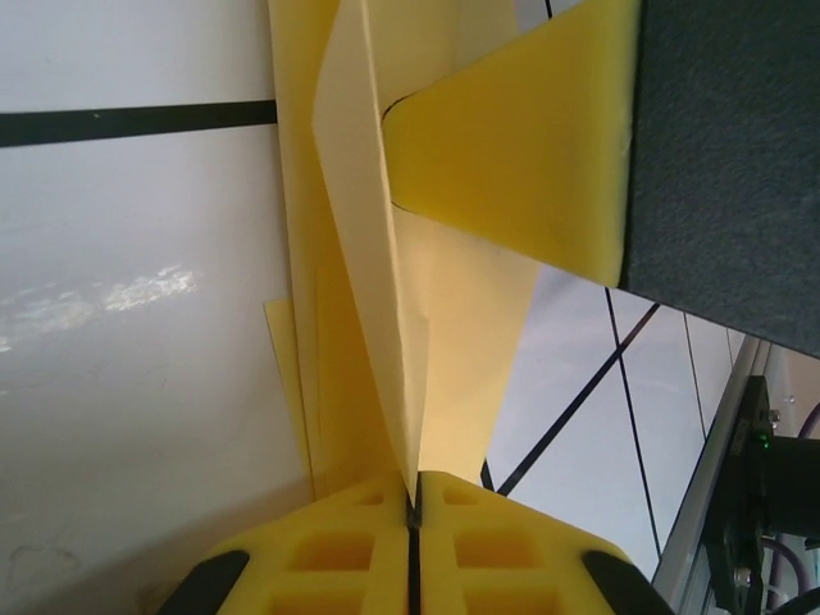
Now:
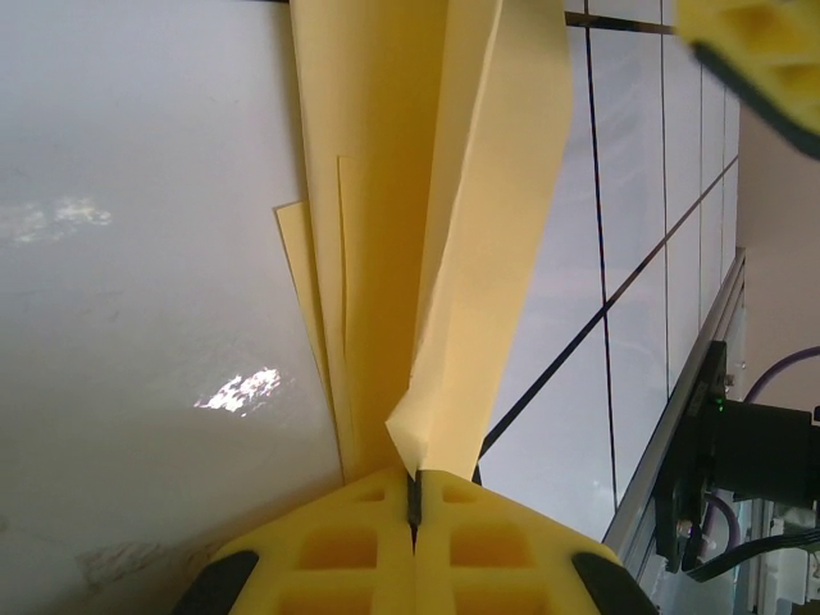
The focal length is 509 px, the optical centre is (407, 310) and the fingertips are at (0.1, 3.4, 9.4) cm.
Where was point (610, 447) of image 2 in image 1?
[644, 491]
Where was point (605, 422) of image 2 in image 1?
[634, 463]
